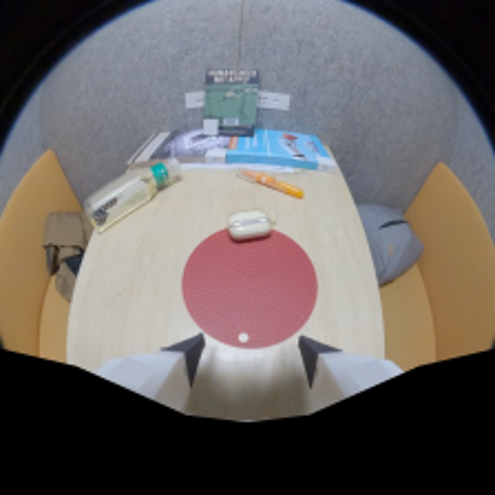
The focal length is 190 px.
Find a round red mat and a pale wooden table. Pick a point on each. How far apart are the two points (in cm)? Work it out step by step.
Round red mat: at (250, 288), depth ≈ 23.5 cm
Pale wooden table: at (122, 299), depth ≈ 21.5 cm
Difference in the image plane ≈ 17.4 cm
Depth difference = 23.5 - 21.5 = 2.0 cm
Straight-line distance = √(difference in the image plane² + depth difference²) = √(17.4² + 2.0²) = 17.5 cm
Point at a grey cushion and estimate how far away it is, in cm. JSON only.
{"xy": [390, 239], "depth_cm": 46.0}
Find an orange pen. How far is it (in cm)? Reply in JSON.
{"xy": [272, 184], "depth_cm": 34.4}
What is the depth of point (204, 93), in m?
0.367
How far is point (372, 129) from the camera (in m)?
0.429
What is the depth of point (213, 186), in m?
0.354
